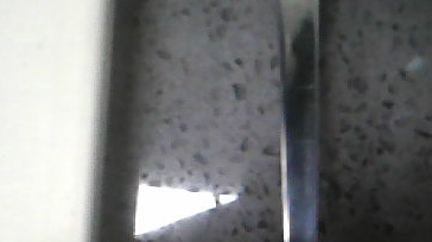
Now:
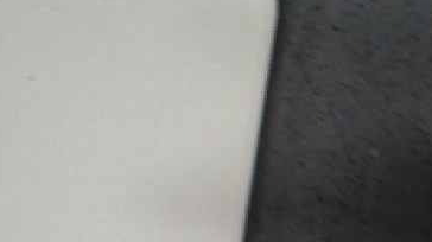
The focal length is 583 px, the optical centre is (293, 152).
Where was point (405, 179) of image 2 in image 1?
out of view
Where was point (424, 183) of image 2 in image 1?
out of view
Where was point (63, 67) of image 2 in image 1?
out of view
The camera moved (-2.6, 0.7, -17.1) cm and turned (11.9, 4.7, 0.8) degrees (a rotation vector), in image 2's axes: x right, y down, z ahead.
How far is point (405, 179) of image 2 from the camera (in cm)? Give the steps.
Match in image 1: out of view, so can't triangulate
Estimated depth ≈ 29.4 cm
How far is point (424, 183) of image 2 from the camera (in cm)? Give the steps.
Match in image 1: out of view, so can't triangulate
Estimated depth ≈ 29.5 cm
